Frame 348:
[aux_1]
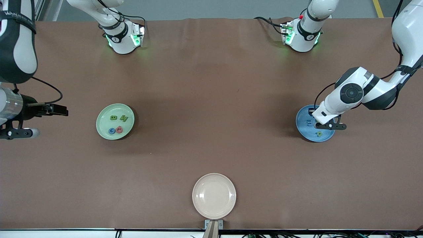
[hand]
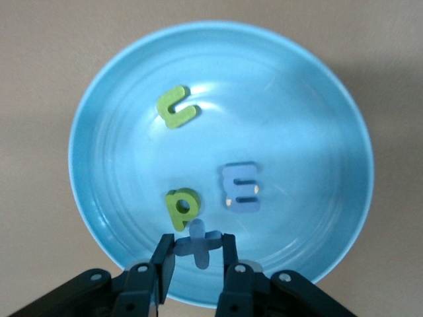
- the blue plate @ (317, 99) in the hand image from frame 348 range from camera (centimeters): 15.4
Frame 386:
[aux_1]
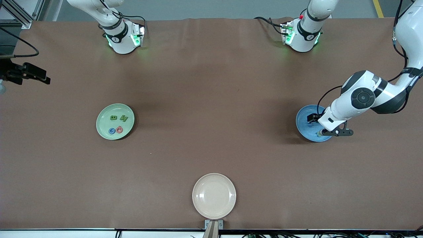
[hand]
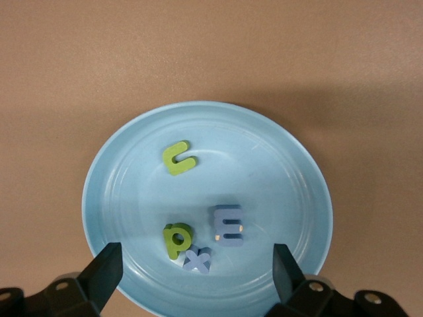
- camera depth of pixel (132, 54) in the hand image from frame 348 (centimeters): 14.9
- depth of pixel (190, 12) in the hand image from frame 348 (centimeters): 16.2
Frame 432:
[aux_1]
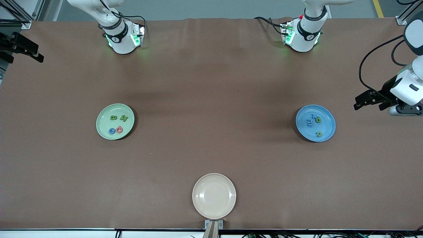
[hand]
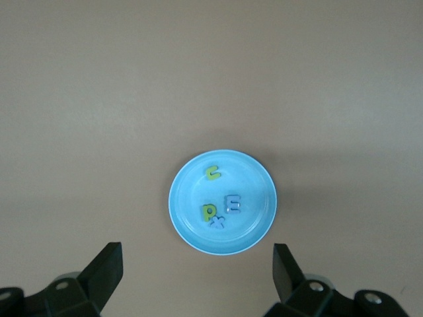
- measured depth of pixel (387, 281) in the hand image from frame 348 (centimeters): 19.7
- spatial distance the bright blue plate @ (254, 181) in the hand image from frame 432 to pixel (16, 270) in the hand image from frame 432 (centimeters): 49.5
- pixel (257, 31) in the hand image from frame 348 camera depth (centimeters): 13.4
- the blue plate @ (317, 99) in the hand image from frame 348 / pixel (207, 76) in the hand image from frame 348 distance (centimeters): 7.0
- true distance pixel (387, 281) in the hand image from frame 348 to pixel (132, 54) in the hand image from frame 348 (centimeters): 24.4
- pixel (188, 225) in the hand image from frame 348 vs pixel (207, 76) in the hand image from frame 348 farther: pixel (188, 225) in the hand image from frame 348
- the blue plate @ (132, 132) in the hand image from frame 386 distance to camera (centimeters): 19.4
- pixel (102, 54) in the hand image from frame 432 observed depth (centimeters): 46.1
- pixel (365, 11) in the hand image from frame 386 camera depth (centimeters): 17.7
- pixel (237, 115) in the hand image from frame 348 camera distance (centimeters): 17.3
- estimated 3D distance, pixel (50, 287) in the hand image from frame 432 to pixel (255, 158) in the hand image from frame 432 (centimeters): 41.8
